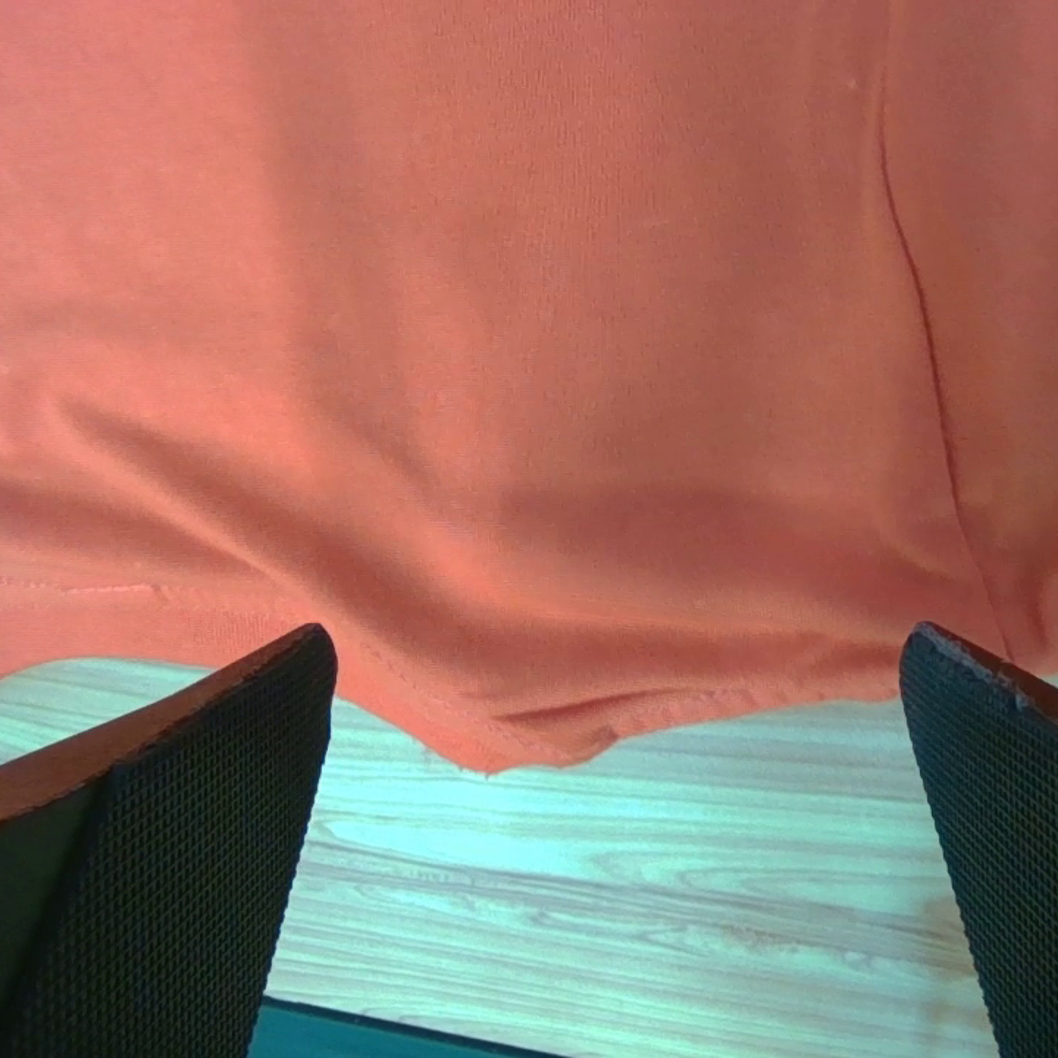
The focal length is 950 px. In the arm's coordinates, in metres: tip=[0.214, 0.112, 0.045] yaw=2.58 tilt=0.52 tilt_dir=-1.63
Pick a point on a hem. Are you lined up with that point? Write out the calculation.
Hem: pixel (582, 706)
Spot straight below the gripper: (675, 539)
Gap right in the picture ≈ -0.021 m
Gap up in the picture ≈ -0.042 m
Picture right, in the arm's axes = (cos(yaw), sin(yaw)) = (cos(2.58), sin(2.58)) = (-0.846, 0.533)
Picture up, in the arm's axes = (-sin(yaw), cos(yaw)) = (-0.533, -0.846)
Move = gap right × picture right + gap up × picture up = -0.021 × (-0.846, 0.533) + (-0.042) × (-0.533, -0.846) = (0.040, 0.024) m
Goal = tip + move = (0.214, 0.112) + (0.040, 0.024) = (0.254, 0.136) m
Length of the move = √(0.040² + 0.024²) = 0.047 m
Lined up (within 0.02 m)? 0.047 ≥ 0.02, so no
